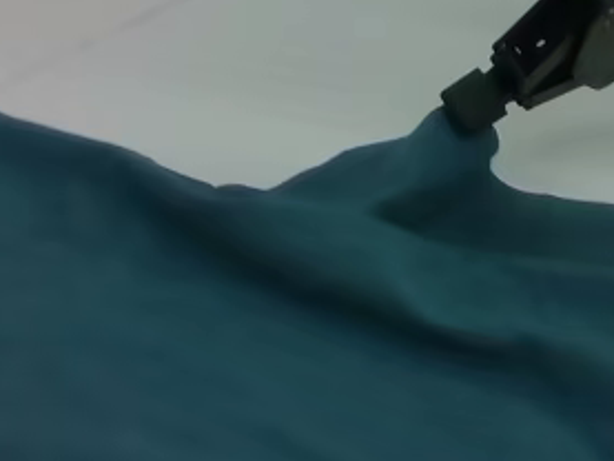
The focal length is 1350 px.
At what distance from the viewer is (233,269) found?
47.4 centimetres

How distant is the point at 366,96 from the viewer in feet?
2.117

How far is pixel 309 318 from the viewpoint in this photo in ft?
1.490

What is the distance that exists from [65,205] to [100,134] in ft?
0.253

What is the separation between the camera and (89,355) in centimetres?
42.8

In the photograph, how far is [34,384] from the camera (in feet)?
1.354

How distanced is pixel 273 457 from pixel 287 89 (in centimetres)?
29.2

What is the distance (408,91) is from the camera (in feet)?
2.146

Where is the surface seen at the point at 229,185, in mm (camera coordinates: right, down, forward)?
(-31, -18, 538)

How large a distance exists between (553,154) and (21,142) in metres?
0.227

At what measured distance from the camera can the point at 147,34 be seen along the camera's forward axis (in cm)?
70.9

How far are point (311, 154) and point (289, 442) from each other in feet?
0.691

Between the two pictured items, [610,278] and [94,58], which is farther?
[94,58]

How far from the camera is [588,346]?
0.441m

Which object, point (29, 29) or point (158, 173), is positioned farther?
point (29, 29)

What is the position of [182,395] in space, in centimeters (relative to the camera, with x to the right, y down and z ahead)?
(-3.7, 4.9, 41.1)

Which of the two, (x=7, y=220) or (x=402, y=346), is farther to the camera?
(x=7, y=220)

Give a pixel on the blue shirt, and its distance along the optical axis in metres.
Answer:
(160, 391), 0.412 metres
